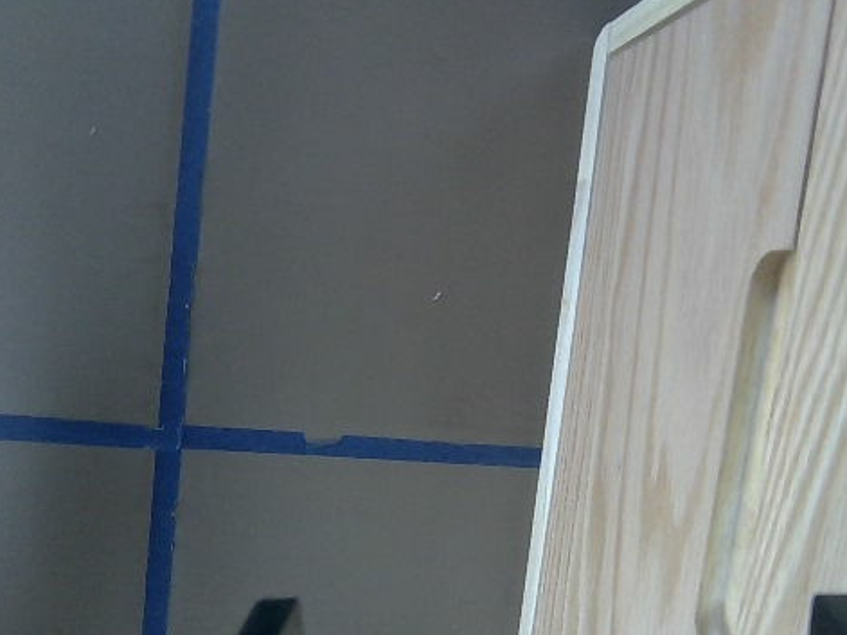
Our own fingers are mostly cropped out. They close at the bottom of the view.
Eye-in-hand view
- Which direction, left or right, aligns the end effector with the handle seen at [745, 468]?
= right
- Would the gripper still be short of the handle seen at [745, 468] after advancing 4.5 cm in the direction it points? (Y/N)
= Y
